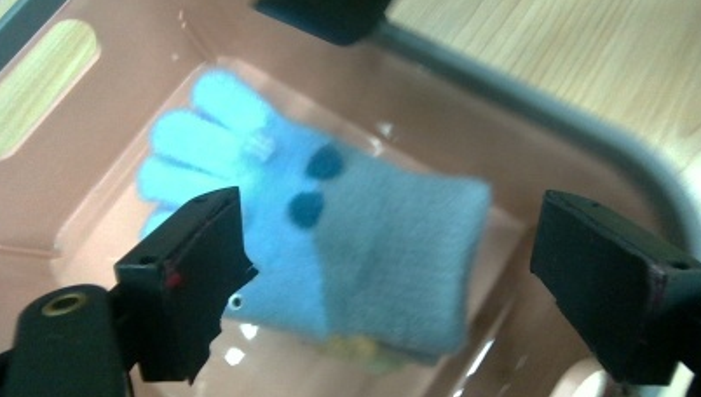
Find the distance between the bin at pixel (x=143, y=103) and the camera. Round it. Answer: The estimated depth of the bin at pixel (x=143, y=103) from the camera is 0.23 m.
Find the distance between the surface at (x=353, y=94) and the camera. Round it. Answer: The estimated depth of the surface at (x=353, y=94) from the camera is 0.19 m.
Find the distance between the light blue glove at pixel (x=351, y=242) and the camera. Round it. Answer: The estimated depth of the light blue glove at pixel (x=351, y=242) from the camera is 0.13 m.
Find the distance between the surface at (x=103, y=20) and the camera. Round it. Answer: The estimated depth of the surface at (x=103, y=20) from the camera is 0.19 m.
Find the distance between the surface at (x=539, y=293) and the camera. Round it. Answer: The estimated depth of the surface at (x=539, y=293) from the camera is 0.17 m.
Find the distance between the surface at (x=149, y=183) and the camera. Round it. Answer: The estimated depth of the surface at (x=149, y=183) from the camera is 0.15 m.
